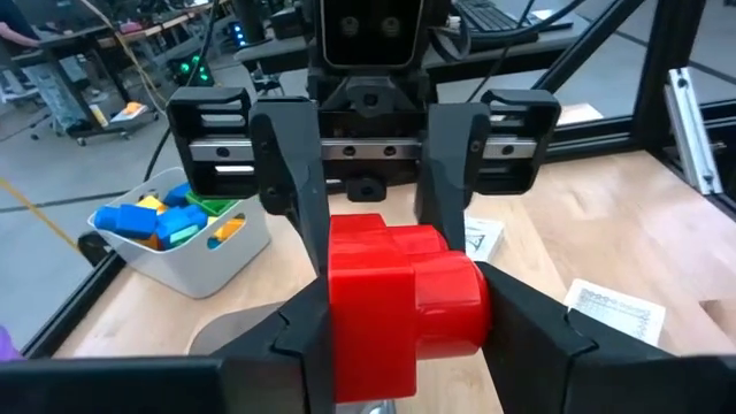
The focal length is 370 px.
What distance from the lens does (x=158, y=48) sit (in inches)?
168.22

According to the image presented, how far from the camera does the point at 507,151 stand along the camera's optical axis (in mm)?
190

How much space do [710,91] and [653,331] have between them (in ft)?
9.486

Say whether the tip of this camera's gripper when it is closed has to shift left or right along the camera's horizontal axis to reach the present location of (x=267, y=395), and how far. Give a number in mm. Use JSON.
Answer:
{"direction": "left", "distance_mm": 23}

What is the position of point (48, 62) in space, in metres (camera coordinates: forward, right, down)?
(3.379, -2.951, -1.359)

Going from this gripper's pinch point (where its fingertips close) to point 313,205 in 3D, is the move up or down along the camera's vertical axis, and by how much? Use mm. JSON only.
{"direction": "up", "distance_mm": 21}

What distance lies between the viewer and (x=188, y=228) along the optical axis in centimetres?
43.3

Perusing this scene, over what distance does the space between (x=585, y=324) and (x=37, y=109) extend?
615.0 cm

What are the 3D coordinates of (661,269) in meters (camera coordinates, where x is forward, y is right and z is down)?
(0.339, 0.268, 0.054)

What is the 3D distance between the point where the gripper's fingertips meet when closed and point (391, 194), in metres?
0.414

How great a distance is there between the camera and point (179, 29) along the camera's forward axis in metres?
4.664

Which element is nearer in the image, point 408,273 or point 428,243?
point 408,273

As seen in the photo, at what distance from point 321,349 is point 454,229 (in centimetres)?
7.4

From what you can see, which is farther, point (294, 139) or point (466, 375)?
point (466, 375)

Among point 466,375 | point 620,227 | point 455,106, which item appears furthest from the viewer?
point 620,227

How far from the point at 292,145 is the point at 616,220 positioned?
39.2cm

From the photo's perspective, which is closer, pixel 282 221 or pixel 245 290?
pixel 245 290

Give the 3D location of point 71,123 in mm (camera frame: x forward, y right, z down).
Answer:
(3730, -3029, -885)

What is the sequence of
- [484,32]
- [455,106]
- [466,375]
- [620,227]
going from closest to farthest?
[455,106], [466,375], [620,227], [484,32]

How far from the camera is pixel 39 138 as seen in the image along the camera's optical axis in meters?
4.254

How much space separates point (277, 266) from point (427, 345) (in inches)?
15.08

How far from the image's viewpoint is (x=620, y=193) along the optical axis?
43.3 centimetres

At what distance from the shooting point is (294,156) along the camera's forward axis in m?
0.148

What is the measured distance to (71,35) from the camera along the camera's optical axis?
345.3cm

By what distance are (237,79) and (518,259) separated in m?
4.651

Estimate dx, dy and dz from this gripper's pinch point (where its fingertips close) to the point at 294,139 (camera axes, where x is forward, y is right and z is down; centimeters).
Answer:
(4.2, -4.1, -4.8)

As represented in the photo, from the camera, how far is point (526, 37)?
0.733 m
